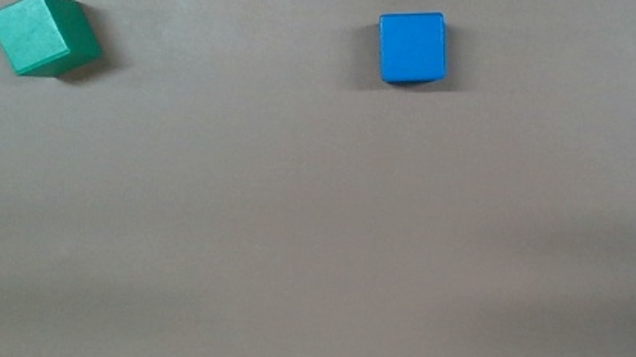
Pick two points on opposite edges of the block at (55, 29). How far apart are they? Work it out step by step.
Actual size ~ 6.7 cm
Edge pixels: (4, 53), (85, 16)
Size in the image = sqrt((85 - 4)**2 + (53 - 16)**2) = 89 px
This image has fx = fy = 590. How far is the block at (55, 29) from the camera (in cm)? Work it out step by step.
Distance from the camera = focal length * actual size / size in the image = 590 * 6.7 / 89 = 44.4 cm
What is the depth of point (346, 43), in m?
0.498
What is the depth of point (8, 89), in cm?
50.5
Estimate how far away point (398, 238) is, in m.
0.531
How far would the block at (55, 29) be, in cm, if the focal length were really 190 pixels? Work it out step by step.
Distance from the camera = focal length * actual size / size in the image = 190 * 6.7 / 89 = 14.3 cm
